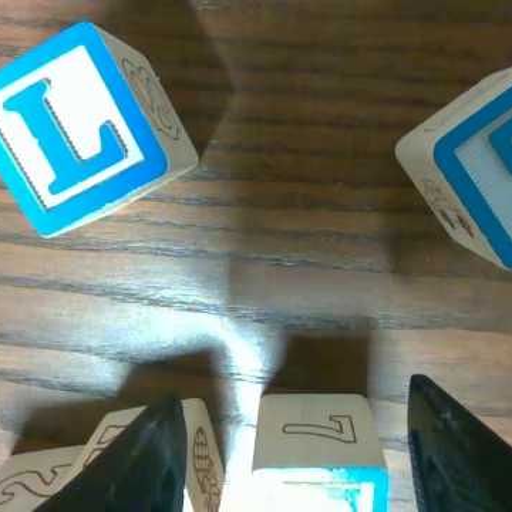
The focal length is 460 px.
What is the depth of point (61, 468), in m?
0.123
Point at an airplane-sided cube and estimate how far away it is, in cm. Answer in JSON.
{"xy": [320, 471], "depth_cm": 9.9}
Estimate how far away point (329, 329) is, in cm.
12.4
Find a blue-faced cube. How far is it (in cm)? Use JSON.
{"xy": [70, 115], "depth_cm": 8.3}
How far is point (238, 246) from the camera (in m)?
0.119
